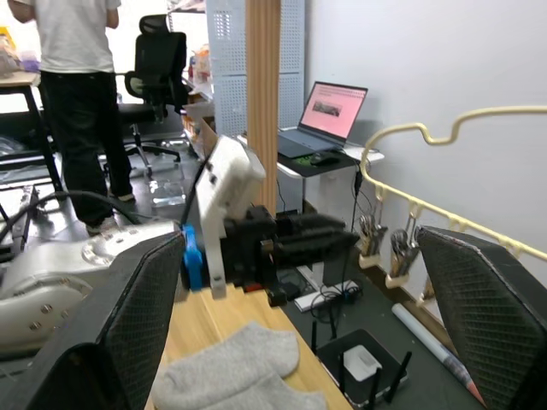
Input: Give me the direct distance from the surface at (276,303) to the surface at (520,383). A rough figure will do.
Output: 203 millimetres
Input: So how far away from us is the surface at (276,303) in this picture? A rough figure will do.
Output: 257 millimetres
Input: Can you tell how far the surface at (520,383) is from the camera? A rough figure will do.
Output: 64 millimetres
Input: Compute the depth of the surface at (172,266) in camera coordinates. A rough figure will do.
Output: 93 millimetres
